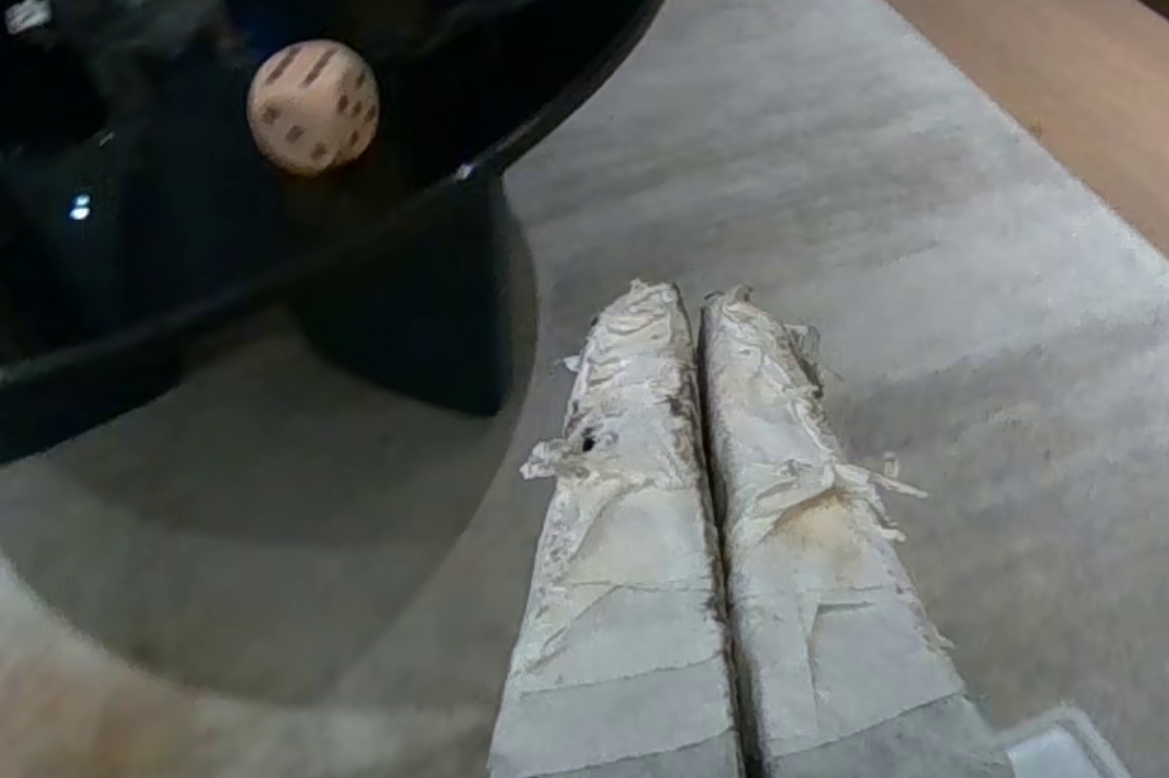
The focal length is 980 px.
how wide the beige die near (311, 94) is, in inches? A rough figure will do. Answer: I'd estimate 3 inches.
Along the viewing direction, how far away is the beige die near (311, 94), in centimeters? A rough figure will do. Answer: Approximately 49 centimeters.
